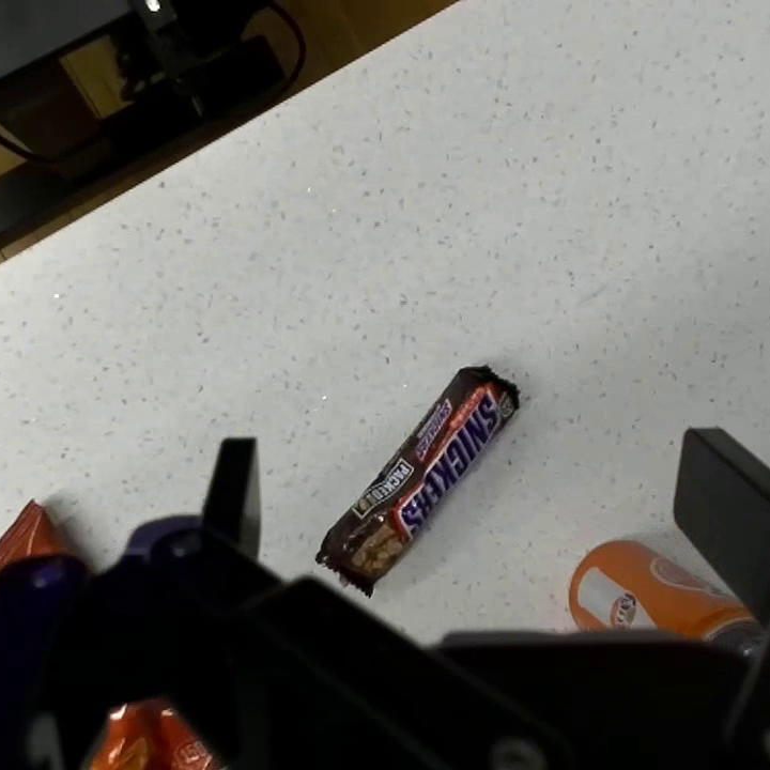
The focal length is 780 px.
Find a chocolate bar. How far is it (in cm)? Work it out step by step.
Pixel: (370, 536)
Opposite edges: (340, 574), (500, 378)
Apparent size = sqrt((500 - 340)**2 + (574 - 378)**2) = 253 px
Physical size ~ 12.1 cm
Distance from the camera = focal length * physical size / apparent size = 780 * 12.1 / 253 = 37.3 cm
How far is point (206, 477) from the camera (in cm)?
38.9
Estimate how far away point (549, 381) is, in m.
0.41
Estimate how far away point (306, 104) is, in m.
0.38
